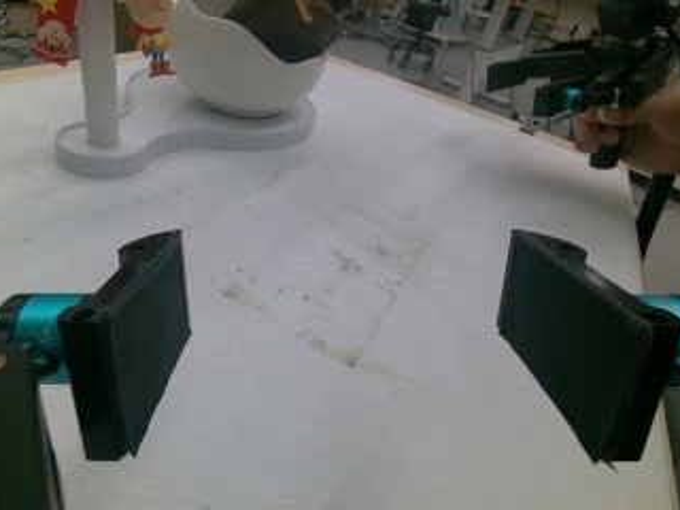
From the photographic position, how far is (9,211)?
0.240 meters

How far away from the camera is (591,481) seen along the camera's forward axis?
19.9cm

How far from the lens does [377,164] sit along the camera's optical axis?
40.9 centimetres

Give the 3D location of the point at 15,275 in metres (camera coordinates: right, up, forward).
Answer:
(-0.153, -0.010, 0.206)

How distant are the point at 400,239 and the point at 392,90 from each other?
0.368m

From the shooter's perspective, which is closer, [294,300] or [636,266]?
[294,300]

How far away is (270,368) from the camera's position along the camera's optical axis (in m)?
0.201

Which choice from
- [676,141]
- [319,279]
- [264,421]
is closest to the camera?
[264,421]

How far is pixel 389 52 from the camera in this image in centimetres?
366.5

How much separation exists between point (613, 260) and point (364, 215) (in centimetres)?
19.8

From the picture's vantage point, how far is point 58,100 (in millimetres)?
364

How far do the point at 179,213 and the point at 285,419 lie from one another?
152 millimetres

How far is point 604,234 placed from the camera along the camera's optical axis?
0.404 m

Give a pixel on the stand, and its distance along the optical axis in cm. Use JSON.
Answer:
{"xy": [181, 122], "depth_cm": 35.0}

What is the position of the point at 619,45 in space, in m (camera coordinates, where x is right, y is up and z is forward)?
(0.225, 0.169, 0.388)

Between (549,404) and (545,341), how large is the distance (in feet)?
0.519

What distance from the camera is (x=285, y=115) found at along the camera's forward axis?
414 mm

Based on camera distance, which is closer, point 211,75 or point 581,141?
point 211,75
